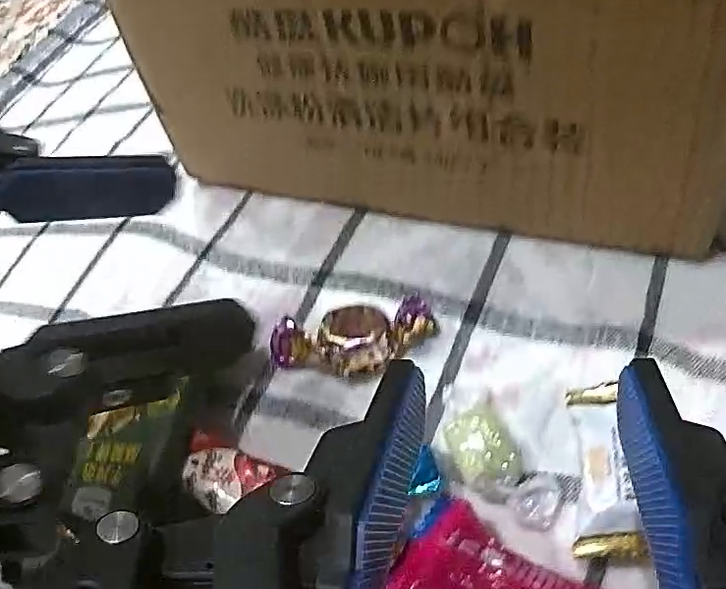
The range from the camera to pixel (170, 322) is 0.126 m.
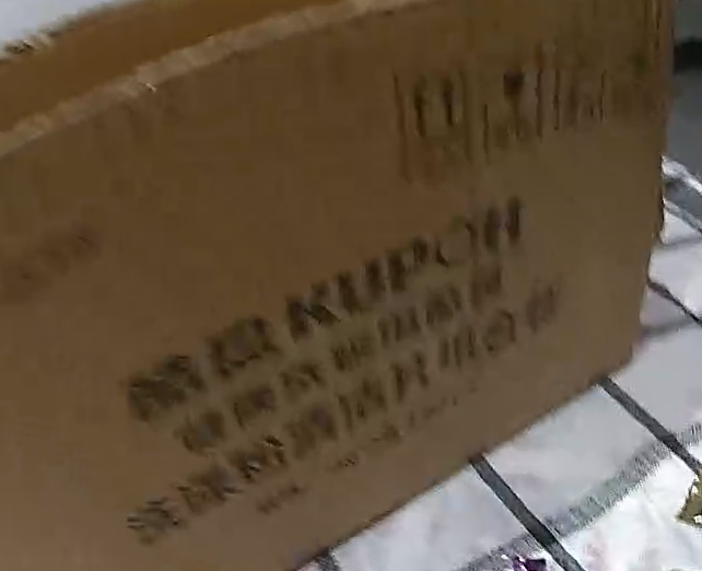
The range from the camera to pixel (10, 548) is 0.130 m.
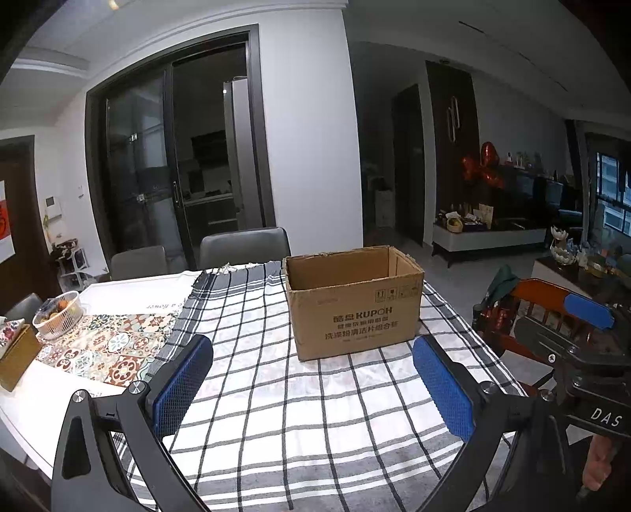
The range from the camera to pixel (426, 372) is 0.095 m.
